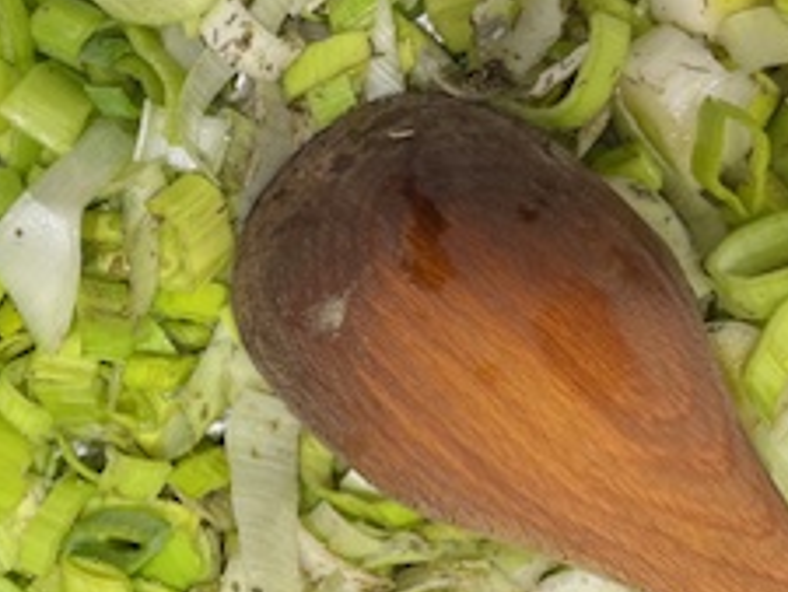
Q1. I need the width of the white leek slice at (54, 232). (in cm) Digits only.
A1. 1.5

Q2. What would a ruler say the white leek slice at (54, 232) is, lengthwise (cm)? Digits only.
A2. 3.9

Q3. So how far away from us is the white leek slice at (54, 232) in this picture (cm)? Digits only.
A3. 53.5

